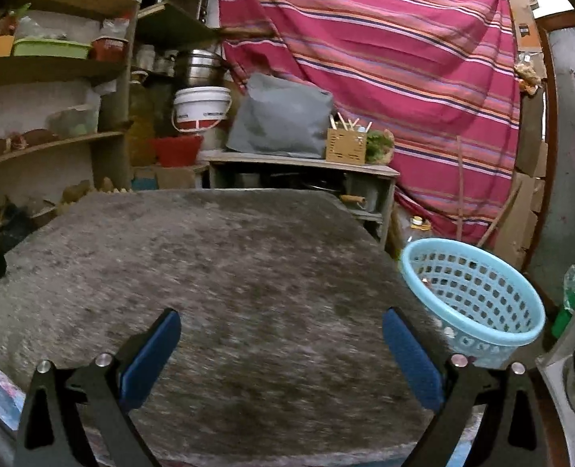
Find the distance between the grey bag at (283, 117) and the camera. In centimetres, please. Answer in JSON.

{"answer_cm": 93.4}

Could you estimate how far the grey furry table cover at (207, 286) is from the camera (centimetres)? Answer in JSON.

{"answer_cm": 25.6}

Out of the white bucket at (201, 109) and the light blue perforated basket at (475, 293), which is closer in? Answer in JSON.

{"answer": "light blue perforated basket"}

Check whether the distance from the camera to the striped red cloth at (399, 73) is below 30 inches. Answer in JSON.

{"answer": false}

